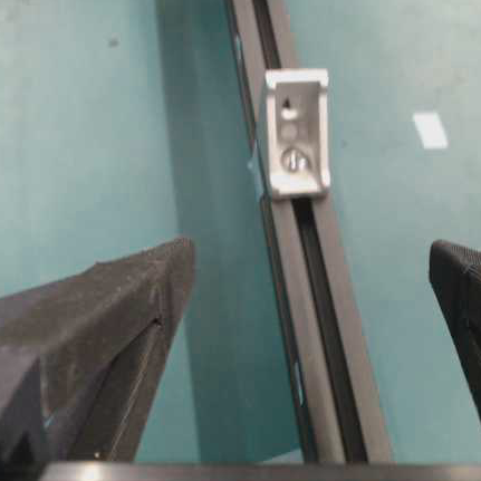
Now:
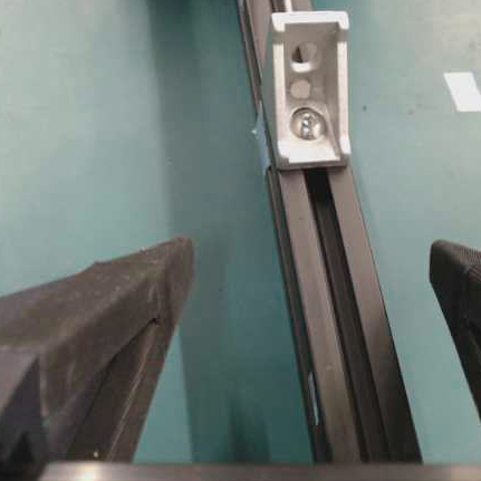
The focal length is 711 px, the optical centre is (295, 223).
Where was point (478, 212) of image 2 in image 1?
[440, 234]
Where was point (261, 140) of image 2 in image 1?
[256, 174]
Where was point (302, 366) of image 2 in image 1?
[291, 359]
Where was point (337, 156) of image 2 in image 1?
[319, 188]
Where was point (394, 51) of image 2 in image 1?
[370, 96]
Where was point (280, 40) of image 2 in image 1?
[272, 95]
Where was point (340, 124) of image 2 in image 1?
[322, 161]
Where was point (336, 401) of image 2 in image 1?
[317, 384]
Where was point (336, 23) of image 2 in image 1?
[318, 82]
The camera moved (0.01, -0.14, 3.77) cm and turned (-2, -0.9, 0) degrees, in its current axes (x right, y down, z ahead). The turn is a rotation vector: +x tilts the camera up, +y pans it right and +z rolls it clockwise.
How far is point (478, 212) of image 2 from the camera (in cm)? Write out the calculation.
Same point in image 1: (440, 234)
Lens distortion: small
Corrected for the turn = (440, 234) rotated by (2, 0.9, 0) degrees = (452, 209)
Disparity in x = 452 − 478 = -26 px
Pixels from centre = 452 − 295 = 157 px
Depth = (focal length × move right − pixels from centre × move ahead) ÷ disparity = (711 × 0.01 − 157 × 3.77) ÷ (-26) = (7.11 − 591.89) ÷ (-26) = -584.78 ÷ (-26) = 22.5 cm
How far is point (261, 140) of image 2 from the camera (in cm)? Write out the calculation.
Same point in image 1: (256, 174)
Lens distortion: small
Corrected for the turn = (256, 174) rotated by (2, 0.9, 0) degrees = (267, 149)
Disparity in y = 149 − 140 = 9 px, too small to triangulate
Depth ≈ 19.7 cm
